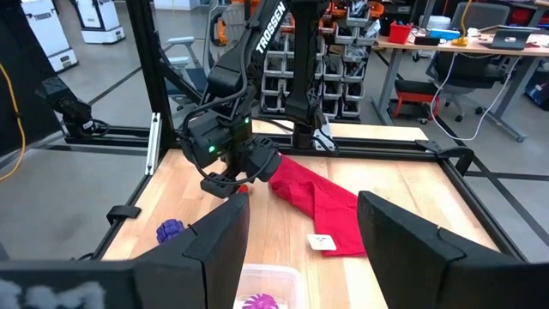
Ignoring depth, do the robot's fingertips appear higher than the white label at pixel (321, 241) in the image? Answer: yes
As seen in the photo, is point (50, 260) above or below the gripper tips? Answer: below
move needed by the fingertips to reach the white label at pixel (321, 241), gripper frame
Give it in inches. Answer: right 2.8 in, down 10.5 in, forward 12.7 in
